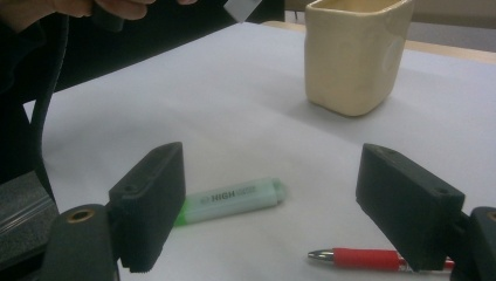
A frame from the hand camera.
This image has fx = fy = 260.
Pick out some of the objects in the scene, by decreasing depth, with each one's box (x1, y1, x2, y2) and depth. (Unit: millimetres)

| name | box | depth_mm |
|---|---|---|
| cream ceramic cup | [305, 0, 413, 116] | 233 |
| green highlighter | [174, 178, 285, 226] | 203 |
| red pen | [308, 248, 454, 272] | 161 |

